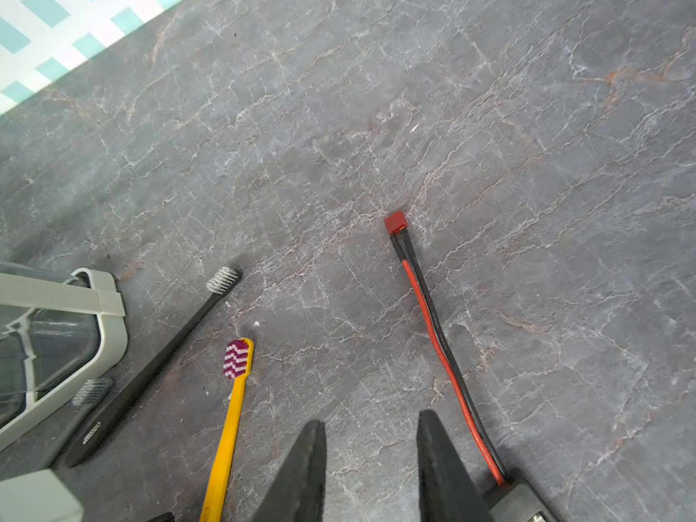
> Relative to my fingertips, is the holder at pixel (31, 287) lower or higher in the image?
higher
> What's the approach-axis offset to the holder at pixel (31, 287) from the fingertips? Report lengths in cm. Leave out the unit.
12.1
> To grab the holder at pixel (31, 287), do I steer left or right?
left
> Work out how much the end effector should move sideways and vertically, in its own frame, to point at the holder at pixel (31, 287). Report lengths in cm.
left by 22.7; down by 2.2
